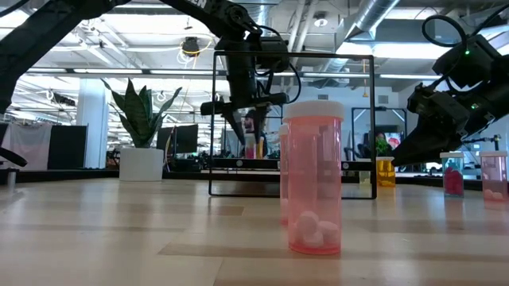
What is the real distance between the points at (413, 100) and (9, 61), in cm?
64.9
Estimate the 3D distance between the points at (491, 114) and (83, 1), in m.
0.66
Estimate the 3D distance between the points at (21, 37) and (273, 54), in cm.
42.2
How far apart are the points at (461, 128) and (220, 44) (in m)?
0.42
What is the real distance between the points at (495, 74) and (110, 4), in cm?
67.1
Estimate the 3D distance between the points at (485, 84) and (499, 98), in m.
0.03
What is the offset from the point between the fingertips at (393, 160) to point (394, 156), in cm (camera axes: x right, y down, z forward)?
-1.1, -0.8, -2.5
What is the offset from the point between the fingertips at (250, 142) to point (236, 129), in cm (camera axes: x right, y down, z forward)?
-2.8, -2.7, -1.6
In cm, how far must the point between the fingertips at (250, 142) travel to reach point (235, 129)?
4.4
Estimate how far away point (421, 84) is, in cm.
42.9
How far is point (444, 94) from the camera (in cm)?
36.0
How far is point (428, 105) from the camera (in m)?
0.39
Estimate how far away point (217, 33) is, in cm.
54.5
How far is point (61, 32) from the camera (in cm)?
43.7
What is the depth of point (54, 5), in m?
0.42
